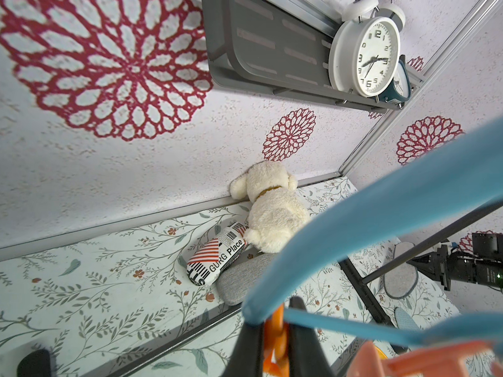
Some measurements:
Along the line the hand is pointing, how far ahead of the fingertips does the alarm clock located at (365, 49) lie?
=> 12.7 in ahead.
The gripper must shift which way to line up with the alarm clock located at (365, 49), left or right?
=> I'd say right.
